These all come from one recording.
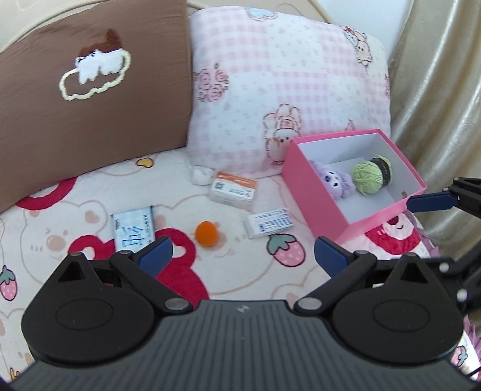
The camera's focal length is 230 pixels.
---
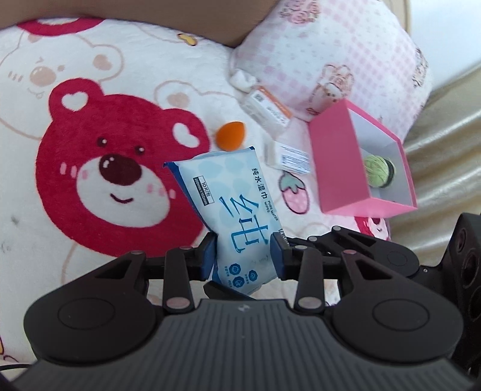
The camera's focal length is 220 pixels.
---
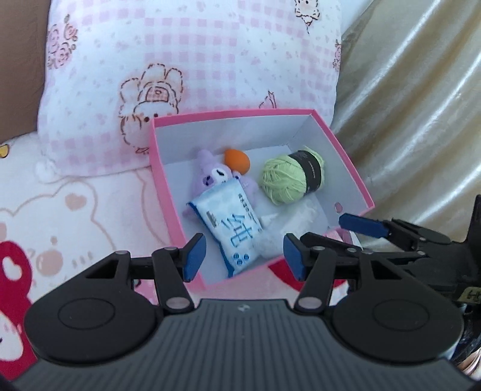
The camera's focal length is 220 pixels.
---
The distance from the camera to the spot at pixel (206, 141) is 33.8 cm.
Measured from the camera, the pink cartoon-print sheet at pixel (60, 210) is 24.0 cm away.
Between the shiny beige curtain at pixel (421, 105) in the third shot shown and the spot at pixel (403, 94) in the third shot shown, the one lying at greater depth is the spot at pixel (403, 94) in the third shot shown.
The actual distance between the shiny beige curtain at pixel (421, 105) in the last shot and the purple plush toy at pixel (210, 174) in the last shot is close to 57.5 cm.
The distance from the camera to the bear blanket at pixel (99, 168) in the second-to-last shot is 22.0 cm.
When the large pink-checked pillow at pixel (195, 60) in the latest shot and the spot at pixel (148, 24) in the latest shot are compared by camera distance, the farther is the large pink-checked pillow at pixel (195, 60) in the latest shot.
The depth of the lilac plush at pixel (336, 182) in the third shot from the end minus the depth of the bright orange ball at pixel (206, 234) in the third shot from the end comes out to 9.0 cm.
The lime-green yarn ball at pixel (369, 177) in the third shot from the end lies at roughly 45.4 cm from the camera.
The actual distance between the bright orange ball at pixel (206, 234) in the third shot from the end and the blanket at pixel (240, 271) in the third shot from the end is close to 8.5 cm.
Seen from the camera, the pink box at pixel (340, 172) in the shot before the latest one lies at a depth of 37.3 cm.
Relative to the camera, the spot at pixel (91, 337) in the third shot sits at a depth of 3.9 cm.
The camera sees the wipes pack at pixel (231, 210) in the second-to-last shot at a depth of 16.0 cm.
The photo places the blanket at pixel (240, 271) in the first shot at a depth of 36.9 cm.
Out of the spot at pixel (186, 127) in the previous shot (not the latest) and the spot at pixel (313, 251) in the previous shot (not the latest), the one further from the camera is the spot at pixel (186, 127) in the previous shot (not the latest).
